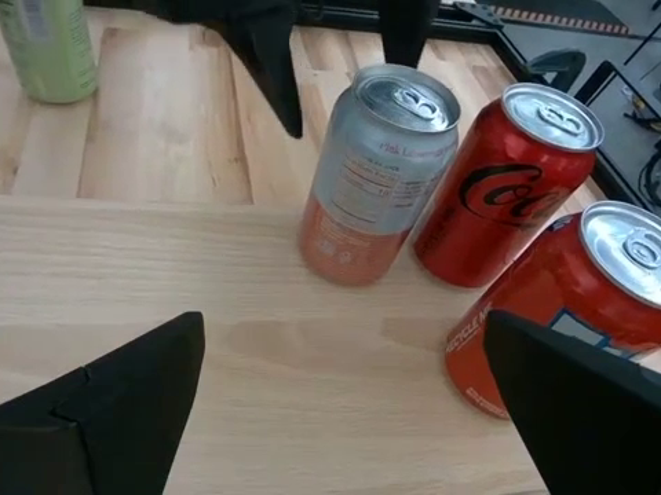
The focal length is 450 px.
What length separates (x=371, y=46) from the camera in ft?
1.98

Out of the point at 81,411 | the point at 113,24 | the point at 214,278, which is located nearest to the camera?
the point at 81,411

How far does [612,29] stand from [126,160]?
401.1 cm

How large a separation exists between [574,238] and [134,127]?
0.37 meters

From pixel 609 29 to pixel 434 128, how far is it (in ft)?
13.11

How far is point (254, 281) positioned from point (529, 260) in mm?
163

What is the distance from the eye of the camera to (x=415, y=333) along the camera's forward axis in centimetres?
29.1

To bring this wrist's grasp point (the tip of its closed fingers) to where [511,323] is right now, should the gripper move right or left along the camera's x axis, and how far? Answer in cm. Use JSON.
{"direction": "right", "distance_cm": 3.4}

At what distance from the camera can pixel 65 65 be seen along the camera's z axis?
14.70 inches

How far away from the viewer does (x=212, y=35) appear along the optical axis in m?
0.53

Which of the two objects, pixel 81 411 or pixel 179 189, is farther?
pixel 179 189

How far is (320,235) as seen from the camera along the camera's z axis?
0.894 ft

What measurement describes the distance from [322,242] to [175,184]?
0.17m

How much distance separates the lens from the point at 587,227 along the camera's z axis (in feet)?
0.62

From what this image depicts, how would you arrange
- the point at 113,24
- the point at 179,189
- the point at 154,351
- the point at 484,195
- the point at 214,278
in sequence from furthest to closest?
the point at 113,24 > the point at 179,189 > the point at 214,278 > the point at 484,195 > the point at 154,351

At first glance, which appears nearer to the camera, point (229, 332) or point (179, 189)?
point (229, 332)

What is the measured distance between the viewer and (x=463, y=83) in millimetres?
595

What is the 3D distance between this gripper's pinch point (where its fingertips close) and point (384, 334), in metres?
0.18

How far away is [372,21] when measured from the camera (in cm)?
62.0

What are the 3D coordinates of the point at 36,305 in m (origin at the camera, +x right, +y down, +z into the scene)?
(-0.168, 0.033, 0.244)

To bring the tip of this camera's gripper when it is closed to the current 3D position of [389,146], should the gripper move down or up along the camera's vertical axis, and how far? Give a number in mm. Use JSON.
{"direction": "up", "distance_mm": 68}

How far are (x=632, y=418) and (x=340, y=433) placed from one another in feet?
0.64

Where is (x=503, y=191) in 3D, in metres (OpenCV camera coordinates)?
(0.094, -0.030, 0.247)

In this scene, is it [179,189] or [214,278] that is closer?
[214,278]

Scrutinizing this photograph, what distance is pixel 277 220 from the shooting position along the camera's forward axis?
32.0 cm

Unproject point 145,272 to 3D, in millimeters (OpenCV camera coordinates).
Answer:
(-116, 16, 273)

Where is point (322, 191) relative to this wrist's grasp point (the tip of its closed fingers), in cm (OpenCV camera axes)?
(-0.9, -5.1, 14.2)
